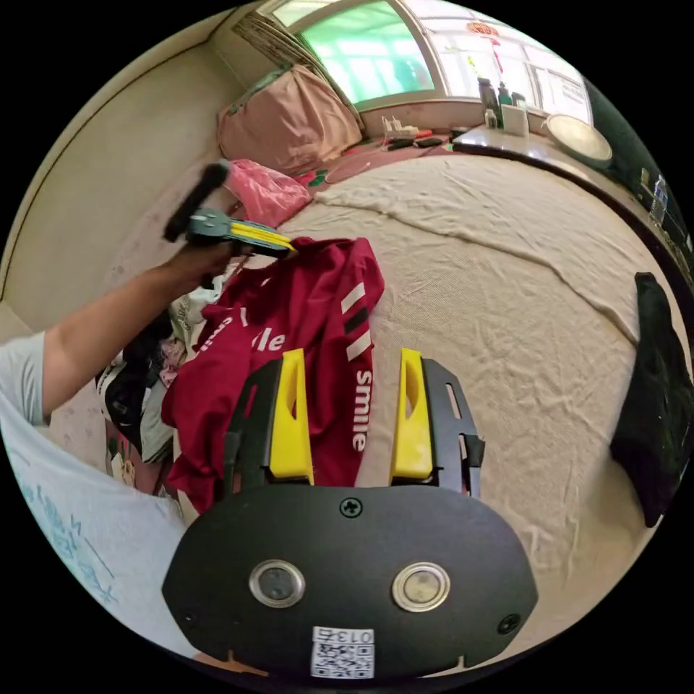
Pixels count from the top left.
true distance the point at (357,234) to the point at (504,491) (cm): 41.4
spatial distance the point at (499,480) to the point at (375,481) (cm): 12.0
depth at the point at (499,480) (cm): 13.2
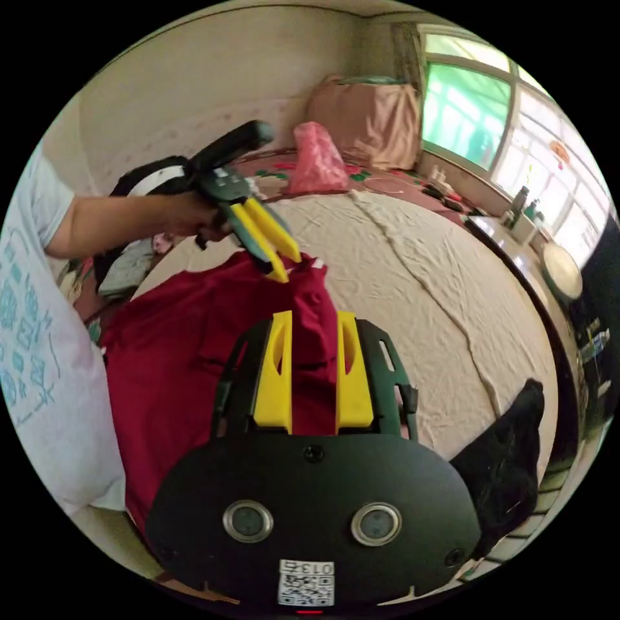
true distance the point at (340,252) to the point at (199,320) (cm): 30.6
spatial distance the point at (464,325) to the point at (247,162) (cm): 189.5
depth at the point at (224,343) (cm): 24.9
